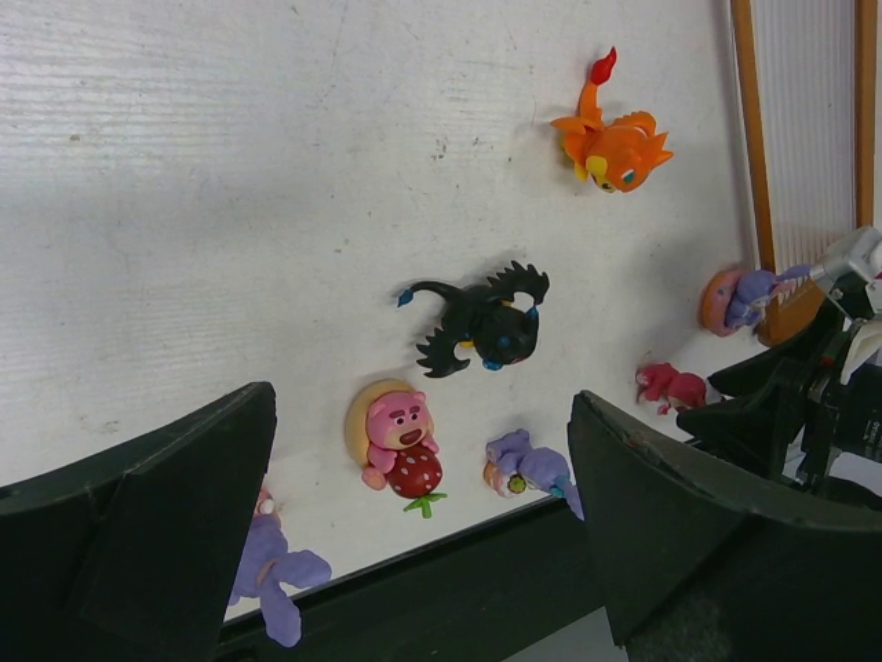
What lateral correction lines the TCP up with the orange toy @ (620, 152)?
10.8 centimeters right
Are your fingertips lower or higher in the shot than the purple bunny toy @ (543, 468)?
Higher
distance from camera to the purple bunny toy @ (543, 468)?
36.0 centimeters
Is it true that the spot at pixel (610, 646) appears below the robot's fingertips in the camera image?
Yes
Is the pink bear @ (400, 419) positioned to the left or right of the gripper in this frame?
Left
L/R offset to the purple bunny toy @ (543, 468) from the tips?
7.4 centimeters right
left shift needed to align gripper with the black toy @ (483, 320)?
No
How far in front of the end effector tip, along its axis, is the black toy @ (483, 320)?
12.5 centimeters
